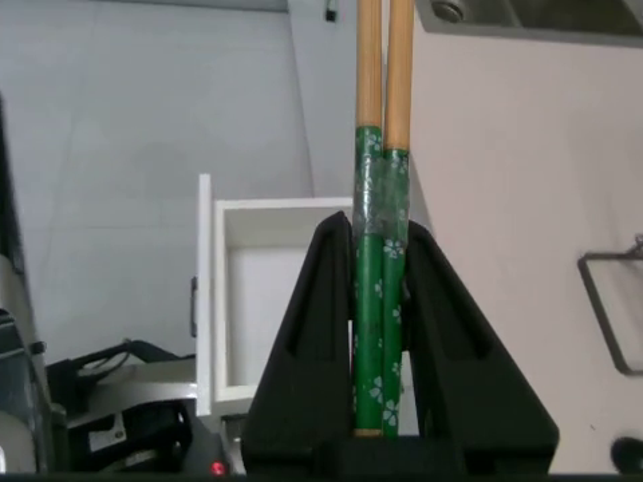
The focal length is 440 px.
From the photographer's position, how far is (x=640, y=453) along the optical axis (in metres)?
0.324

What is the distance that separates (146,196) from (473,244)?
1113 millimetres

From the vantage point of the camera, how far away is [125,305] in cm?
114.0

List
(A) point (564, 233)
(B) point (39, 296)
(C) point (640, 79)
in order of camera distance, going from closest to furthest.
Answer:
(A) point (564, 233)
(C) point (640, 79)
(B) point (39, 296)

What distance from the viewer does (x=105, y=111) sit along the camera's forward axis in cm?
144.4

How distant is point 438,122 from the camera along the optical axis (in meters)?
0.489

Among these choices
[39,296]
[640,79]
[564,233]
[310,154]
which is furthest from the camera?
[310,154]

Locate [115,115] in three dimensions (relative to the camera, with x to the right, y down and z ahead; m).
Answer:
(-0.675, -0.410, 1.439)

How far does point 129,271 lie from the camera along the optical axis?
118.6 centimetres

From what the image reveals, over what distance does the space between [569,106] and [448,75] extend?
161mm

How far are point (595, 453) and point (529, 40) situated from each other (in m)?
0.527

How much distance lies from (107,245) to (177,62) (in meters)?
0.744

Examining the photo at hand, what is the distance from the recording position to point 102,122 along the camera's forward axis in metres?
1.422

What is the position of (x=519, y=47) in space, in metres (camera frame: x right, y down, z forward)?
(0.272, -0.268, 0.580)

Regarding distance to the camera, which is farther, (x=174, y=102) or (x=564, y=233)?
(x=174, y=102)

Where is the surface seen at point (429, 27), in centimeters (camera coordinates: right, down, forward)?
(14.5, -28.9, 57.5)

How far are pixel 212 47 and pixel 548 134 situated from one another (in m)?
1.426

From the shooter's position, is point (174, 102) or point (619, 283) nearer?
point (619, 283)

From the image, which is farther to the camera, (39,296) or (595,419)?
(39,296)

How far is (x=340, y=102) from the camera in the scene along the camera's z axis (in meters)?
0.944

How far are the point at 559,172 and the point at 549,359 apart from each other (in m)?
0.222

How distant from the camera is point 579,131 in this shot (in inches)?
19.99

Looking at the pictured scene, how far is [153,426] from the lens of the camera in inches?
34.39
